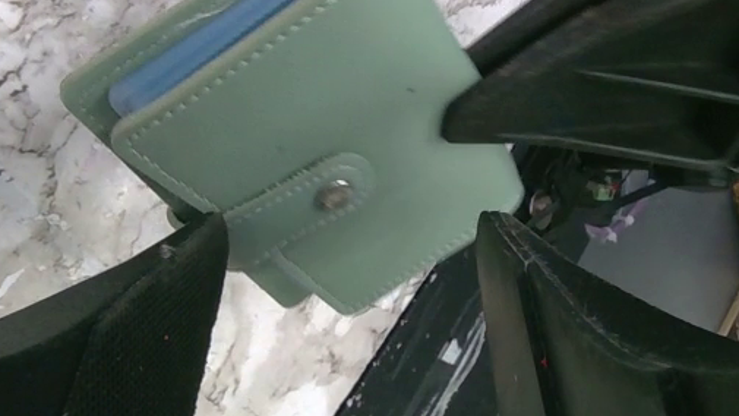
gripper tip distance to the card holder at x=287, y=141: 2.5 centimeters
